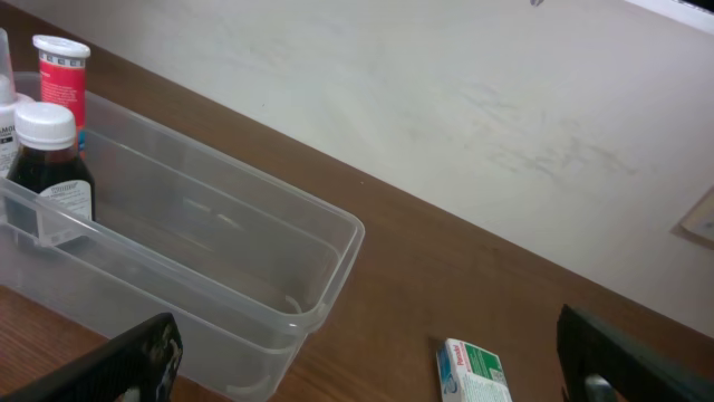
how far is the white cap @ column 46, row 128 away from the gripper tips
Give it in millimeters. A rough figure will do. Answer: ~268 millimetres.
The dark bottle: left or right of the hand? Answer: Left.
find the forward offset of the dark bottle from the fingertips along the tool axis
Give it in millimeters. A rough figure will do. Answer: ~162 millimetres.
